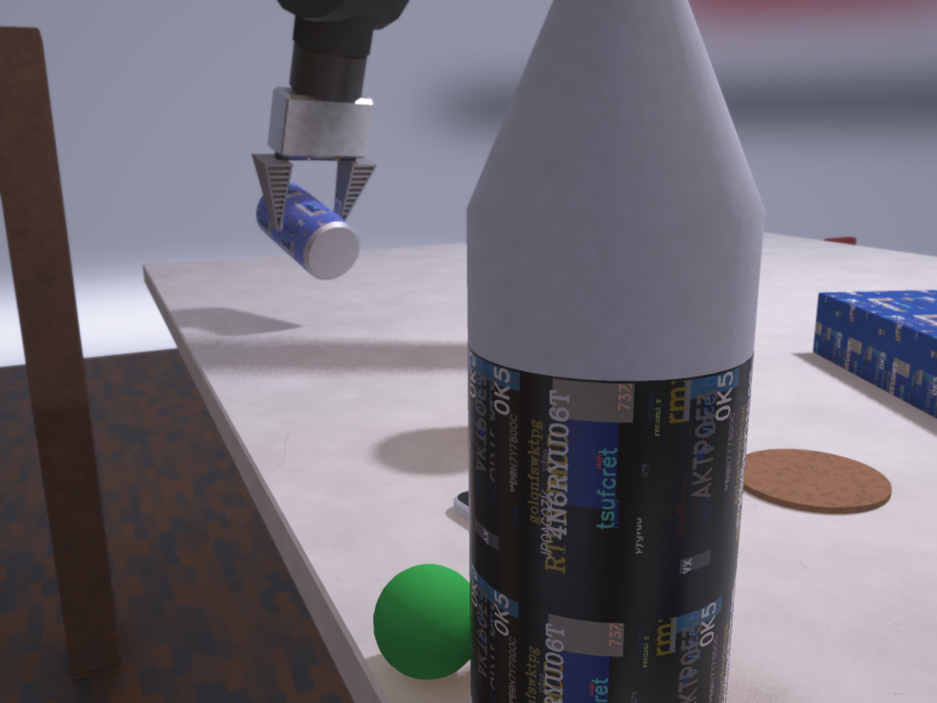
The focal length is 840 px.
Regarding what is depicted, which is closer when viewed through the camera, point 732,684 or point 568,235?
point 568,235

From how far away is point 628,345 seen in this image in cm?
19.1

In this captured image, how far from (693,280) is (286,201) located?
0.765 m

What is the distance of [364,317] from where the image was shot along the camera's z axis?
96.2 centimetres

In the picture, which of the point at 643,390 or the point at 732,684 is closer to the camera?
the point at 643,390

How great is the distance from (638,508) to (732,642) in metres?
0.183

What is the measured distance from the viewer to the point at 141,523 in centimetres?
248.6

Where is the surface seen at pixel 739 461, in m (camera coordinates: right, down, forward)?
(0.070, 0.028, 0.216)

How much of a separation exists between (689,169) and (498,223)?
0.148ft

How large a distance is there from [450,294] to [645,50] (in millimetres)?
907

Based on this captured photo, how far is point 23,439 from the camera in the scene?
3.181 metres

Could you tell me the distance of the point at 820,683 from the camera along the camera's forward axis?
32.3 cm

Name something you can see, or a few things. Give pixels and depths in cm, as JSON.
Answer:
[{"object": "ball", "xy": [424, 622], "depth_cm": 30.8}]

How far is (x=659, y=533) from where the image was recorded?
20.4 cm

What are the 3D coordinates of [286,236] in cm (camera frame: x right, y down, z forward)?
(-19.1, -12.0, 88.2)

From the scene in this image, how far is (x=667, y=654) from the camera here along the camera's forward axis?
0.701 ft

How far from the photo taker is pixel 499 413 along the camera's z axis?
21.1 centimetres

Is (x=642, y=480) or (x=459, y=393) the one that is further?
(x=459, y=393)
